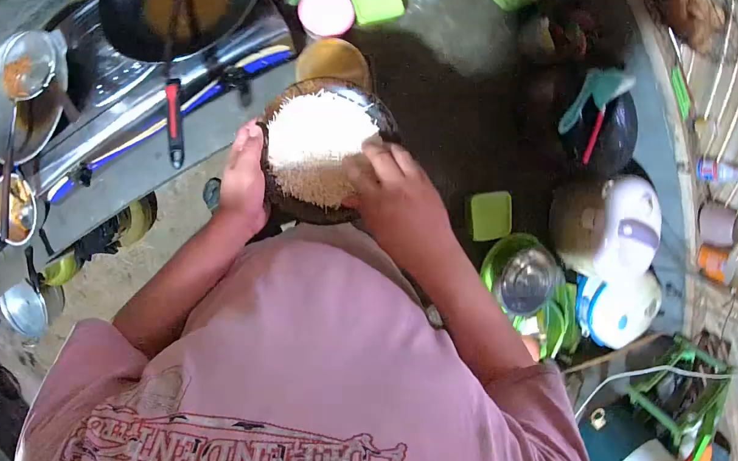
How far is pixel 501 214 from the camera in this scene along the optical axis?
0.851m

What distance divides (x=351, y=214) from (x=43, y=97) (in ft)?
2.302

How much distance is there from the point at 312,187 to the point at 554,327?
0.840 m

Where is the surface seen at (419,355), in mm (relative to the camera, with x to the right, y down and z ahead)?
(48, 111, 322)

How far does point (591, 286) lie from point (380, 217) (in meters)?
0.783

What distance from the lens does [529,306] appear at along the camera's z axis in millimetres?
905

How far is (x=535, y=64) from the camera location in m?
0.838

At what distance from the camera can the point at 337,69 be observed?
69.6 centimetres

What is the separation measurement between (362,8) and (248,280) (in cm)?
64.4

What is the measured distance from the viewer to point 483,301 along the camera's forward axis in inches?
17.72

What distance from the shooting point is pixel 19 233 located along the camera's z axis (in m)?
0.693

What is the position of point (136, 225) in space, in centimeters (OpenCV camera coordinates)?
(-89.9, -2.3, 125.2)

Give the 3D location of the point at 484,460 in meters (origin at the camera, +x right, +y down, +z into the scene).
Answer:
(0.094, 0.170, 0.233)

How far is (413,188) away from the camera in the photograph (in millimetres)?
419

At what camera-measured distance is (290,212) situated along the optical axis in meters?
0.479

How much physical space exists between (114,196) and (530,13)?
47.29 inches

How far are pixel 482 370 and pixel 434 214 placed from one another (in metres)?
0.210

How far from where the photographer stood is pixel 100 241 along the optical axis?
1.096 meters
